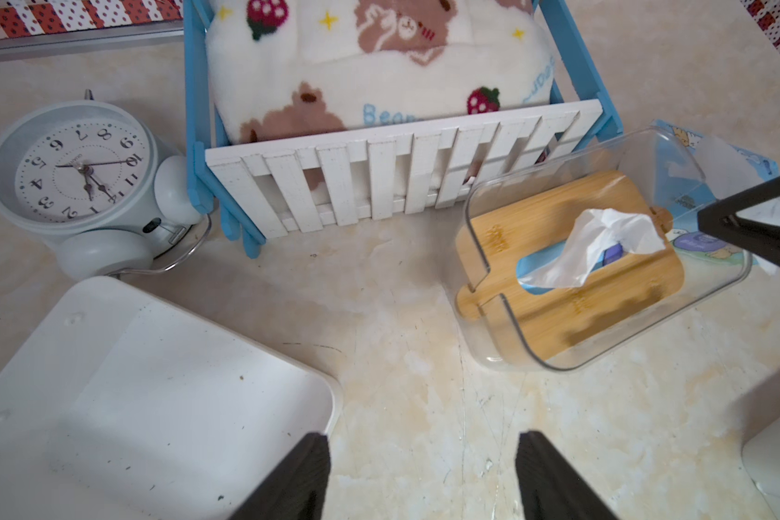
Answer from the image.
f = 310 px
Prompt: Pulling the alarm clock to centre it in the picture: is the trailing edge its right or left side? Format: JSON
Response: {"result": "left"}

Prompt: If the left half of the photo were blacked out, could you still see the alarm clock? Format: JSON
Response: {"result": "no"}

